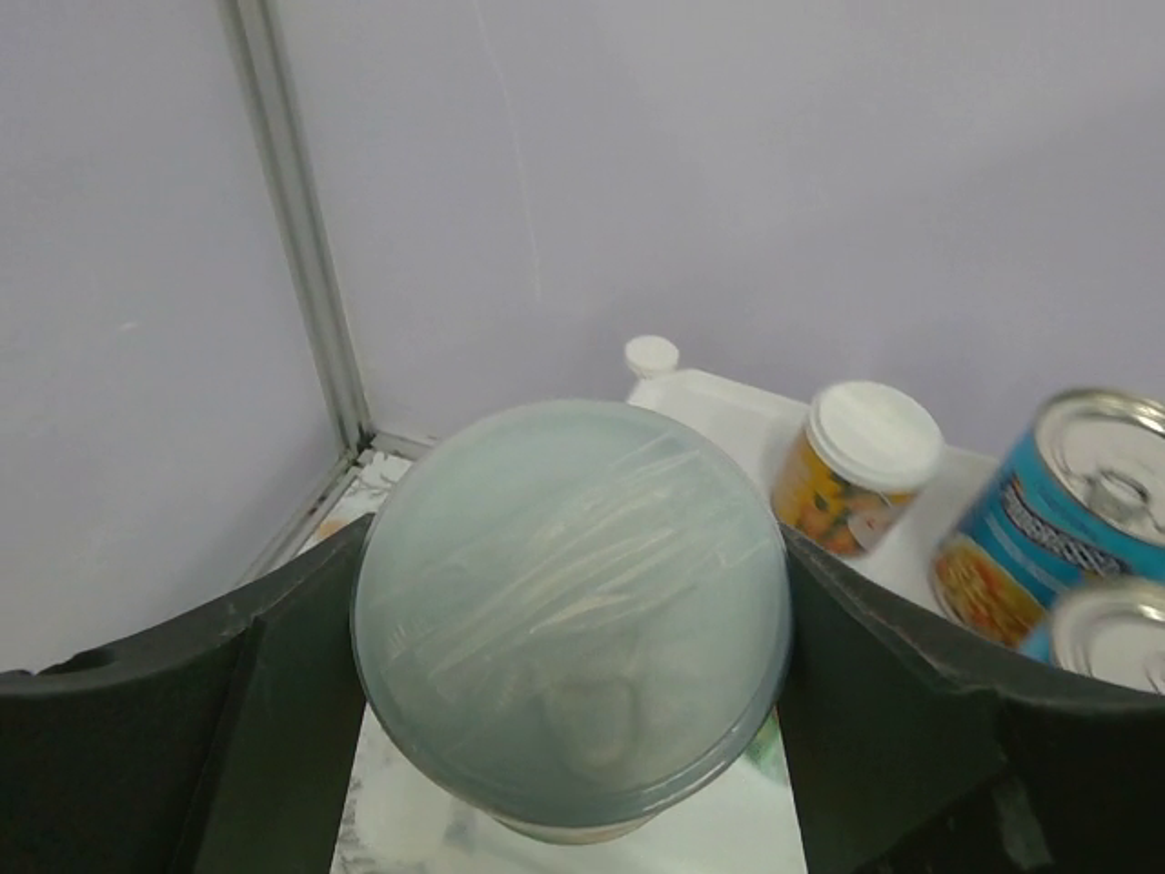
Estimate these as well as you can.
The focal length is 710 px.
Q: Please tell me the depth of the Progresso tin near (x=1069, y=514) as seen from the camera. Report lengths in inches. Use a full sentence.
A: The z-distance from the camera to the Progresso tin near (x=1069, y=514) is 11.0 in.
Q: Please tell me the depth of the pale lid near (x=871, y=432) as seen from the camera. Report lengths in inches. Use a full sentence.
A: The z-distance from the camera to the pale lid near (x=871, y=432) is 13.3 in.
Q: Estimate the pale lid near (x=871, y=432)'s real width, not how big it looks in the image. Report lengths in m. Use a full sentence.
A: Measured across, the pale lid near (x=871, y=432) comes to 0.064 m.
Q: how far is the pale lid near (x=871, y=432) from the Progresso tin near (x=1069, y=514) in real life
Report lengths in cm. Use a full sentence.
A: The direct distance between the Progresso tin near (x=1069, y=514) and the pale lid near (x=871, y=432) works out to 8.8 cm.
